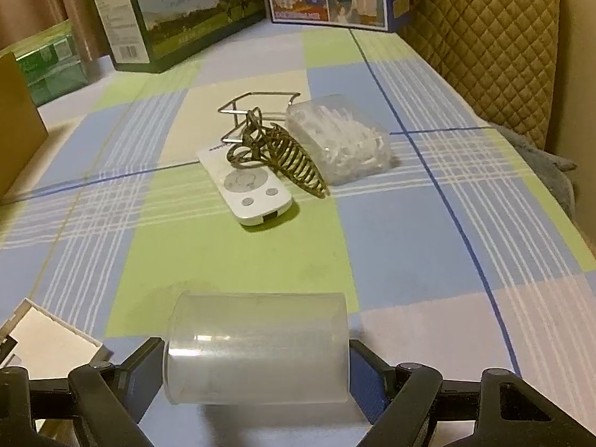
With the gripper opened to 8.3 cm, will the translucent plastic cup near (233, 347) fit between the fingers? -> Yes.
